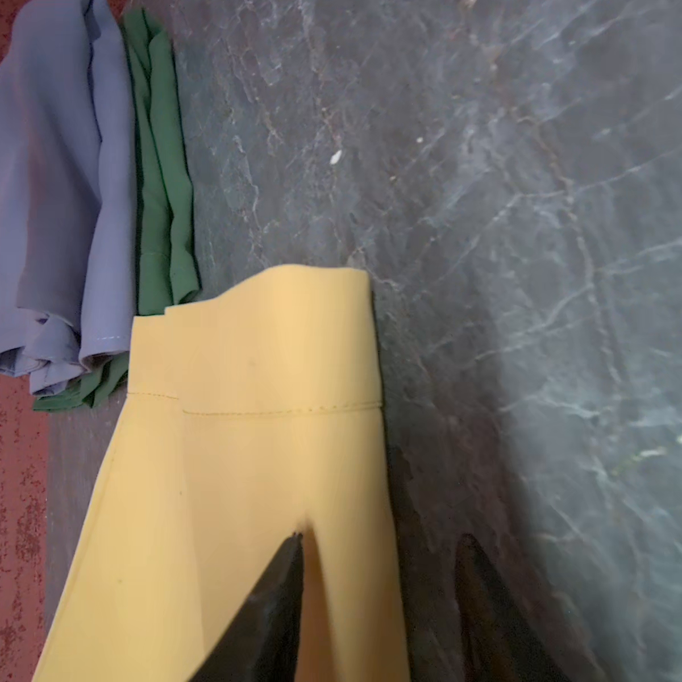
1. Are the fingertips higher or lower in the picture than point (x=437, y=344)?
lower
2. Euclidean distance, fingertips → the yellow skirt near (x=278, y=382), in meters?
0.051
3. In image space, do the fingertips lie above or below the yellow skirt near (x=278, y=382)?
below
